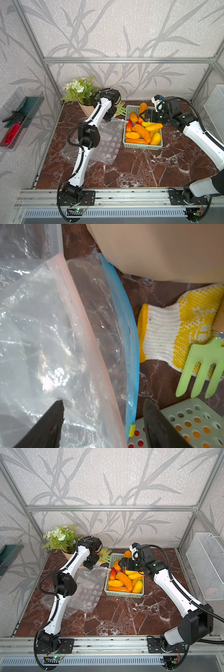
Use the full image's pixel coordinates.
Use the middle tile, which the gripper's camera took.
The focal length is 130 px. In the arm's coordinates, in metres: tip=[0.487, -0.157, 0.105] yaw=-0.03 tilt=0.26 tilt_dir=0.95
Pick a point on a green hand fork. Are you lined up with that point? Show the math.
Green hand fork: pixel (203, 363)
Where the gripper would land: (93, 356)
Gap right in the picture ~ 0.169 m
Gap up in the picture ~ -0.016 m
Picture right, in the arm's axes = (cos(yaw), sin(yaw)) = (cos(-0.03), sin(-0.03)) = (1.000, -0.030)
Picture up, in the arm's axes = (-sin(yaw), cos(yaw)) = (0.030, 1.000)
Move = gap right * picture right + gap up * picture up = 0.169 * (1.000, -0.030) + (-0.016) * (0.030, 1.000) = (0.169, -0.021) m
Target = tip + move = (0.487, -0.157) + (0.169, -0.021) = (0.656, -0.178) m
Distance to move = sqrt(0.169**2 + (-0.021)**2) = 0.170 m
Lined up (within 0.02 m)? 0.170 >= 0.02, so no
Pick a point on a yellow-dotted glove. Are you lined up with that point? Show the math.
Yellow-dotted glove: pixel (166, 332)
Where the gripper would land: (93, 356)
Gap right in the picture ~ 0.098 m
Gap up in the picture ~ 0.034 m
Picture right, in the arm's axes = (cos(yaw), sin(yaw)) = (cos(-0.03), sin(-0.03)) = (1.000, -0.030)
Picture up, in the arm's axes = (-sin(yaw), cos(yaw)) = (0.030, 1.000)
Move = gap right * picture right + gap up * picture up = 0.098 * (1.000, -0.030) + 0.034 * (0.030, 1.000) = (0.099, 0.031) m
Target = tip + move = (0.487, -0.157) + (0.099, 0.031) = (0.586, -0.126) m
Distance to move = sqrt(0.099**2 + 0.031**2) = 0.104 m
Lined up (within 0.02 m)? 0.104 >= 0.02, so no
